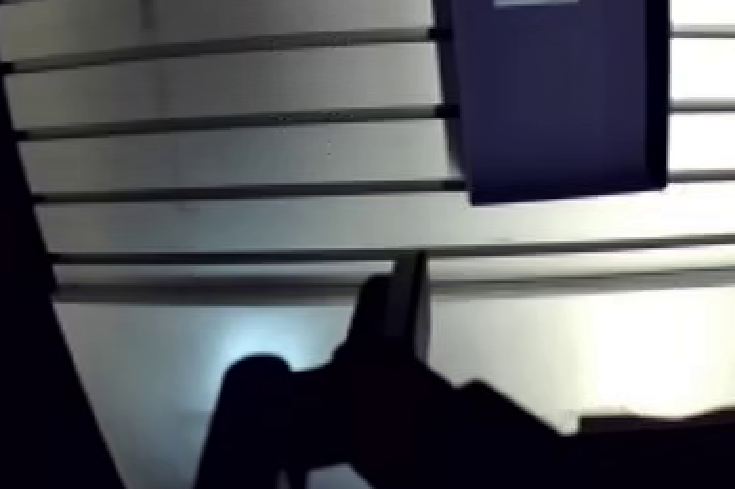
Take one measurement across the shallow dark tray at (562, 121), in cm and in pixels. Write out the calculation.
Actual span ≈ 14.0 cm
Edges: (435, 30), (668, 19)
Span in the image = √((668 − 435)² + (30 − 19)²) = 233 px
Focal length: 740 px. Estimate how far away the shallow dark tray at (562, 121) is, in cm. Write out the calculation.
Distance = focal length × actual span ÷ span in the image = 740 × 14.0 ÷ 233 = 44.5 cm
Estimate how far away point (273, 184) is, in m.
0.469
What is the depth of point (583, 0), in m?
0.423
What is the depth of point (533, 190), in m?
0.460
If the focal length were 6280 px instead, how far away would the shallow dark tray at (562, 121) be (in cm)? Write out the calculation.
Distance = focal length × actual span ÷ span in the image = 6280 × 14.0 ÷ 233 = 377.3 cm
